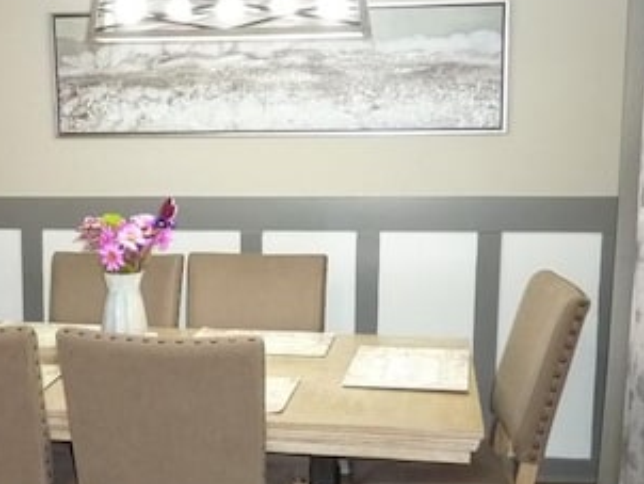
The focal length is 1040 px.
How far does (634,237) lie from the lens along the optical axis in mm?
3518

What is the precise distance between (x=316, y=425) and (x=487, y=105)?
6.62 ft

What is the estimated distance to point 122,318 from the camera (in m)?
2.92

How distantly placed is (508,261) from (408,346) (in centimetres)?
101

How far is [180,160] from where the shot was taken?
4216mm

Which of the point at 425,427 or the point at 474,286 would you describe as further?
the point at 474,286

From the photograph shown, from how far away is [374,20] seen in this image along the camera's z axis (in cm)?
407

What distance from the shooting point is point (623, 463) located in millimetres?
3438

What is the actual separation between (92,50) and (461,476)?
2.34 m

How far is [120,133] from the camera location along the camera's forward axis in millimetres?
4208

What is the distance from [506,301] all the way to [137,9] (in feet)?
6.75

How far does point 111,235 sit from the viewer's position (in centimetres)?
283

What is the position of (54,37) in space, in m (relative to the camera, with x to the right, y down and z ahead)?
(-1.10, -0.84, 4.17)

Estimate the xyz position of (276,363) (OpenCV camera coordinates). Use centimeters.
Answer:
(-14, 36, 302)

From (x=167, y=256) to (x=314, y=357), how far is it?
2.81 feet

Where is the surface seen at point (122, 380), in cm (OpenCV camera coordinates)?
(-45, 31, 229)

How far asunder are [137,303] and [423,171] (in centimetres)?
158

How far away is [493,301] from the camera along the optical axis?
4.17 meters

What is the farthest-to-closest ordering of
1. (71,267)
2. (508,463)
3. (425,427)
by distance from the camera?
(71,267) > (508,463) > (425,427)

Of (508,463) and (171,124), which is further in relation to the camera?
(171,124)

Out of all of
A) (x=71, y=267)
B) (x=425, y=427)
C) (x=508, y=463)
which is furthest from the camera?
(x=71, y=267)

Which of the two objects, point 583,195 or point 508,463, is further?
point 583,195

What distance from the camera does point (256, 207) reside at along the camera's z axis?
13.8ft
